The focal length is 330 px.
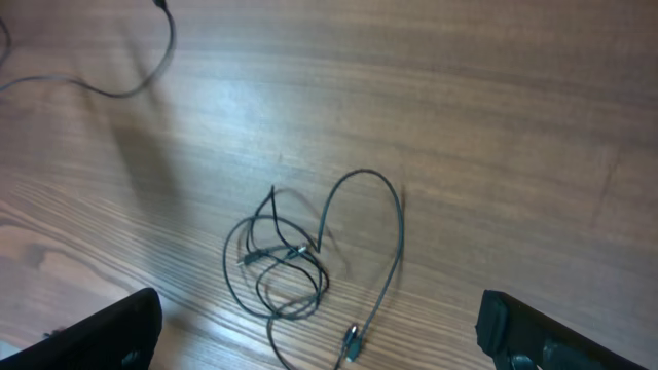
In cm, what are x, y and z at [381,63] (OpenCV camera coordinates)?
(7.3, -15.7, 43.2)

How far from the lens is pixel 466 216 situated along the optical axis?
1.289 ft

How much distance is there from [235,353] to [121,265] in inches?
9.10

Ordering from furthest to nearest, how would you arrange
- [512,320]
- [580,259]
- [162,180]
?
[162,180], [580,259], [512,320]

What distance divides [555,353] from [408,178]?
0.35 metres

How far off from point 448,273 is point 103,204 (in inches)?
20.95

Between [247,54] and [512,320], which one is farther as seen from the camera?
[247,54]

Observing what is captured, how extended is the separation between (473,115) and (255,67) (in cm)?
30.3

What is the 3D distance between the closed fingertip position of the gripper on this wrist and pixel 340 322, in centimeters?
35.9

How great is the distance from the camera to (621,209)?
0.35 m

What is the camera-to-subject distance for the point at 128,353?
0.264 ft

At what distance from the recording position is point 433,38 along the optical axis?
0.42 meters

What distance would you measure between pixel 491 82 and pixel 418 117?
0.304 ft

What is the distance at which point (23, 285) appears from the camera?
1.880 ft

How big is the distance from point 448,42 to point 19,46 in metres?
0.76

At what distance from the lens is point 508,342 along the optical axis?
0.274 feet

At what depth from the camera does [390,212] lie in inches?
16.39

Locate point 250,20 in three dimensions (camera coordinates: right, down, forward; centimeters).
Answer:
(-11.1, -24.2, 48.9)

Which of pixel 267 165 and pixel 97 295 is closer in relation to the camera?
pixel 267 165

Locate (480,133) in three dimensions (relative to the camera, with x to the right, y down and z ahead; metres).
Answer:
(0.184, -0.061, 0.395)

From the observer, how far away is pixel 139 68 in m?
0.54

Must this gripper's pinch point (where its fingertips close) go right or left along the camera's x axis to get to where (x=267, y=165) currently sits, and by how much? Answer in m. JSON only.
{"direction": "left", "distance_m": 0.080}

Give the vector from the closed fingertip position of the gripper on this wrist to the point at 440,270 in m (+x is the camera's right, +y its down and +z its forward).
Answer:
(0.137, 0.068, 0.302)

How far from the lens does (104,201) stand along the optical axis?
0.54 metres

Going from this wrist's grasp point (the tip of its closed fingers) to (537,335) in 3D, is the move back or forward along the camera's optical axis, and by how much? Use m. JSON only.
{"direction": "back", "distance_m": 0.022}

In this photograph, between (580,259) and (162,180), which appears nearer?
(580,259)

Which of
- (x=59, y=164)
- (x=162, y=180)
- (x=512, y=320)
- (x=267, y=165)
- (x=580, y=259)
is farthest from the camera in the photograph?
(x=59, y=164)
